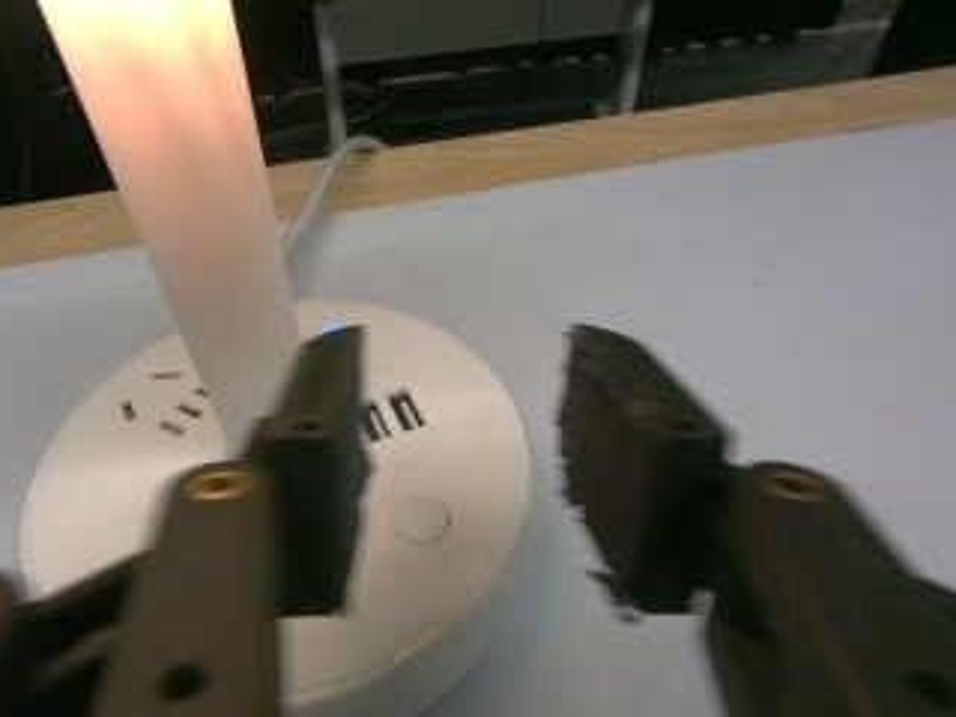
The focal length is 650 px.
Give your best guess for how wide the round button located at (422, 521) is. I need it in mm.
I'd say 12 mm.

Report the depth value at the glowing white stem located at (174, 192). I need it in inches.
Somewhere near 3.8 in.

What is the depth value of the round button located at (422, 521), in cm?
It's 13.6 cm away.

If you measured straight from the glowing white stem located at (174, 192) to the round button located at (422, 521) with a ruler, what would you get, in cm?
Roughly 8.1 cm.

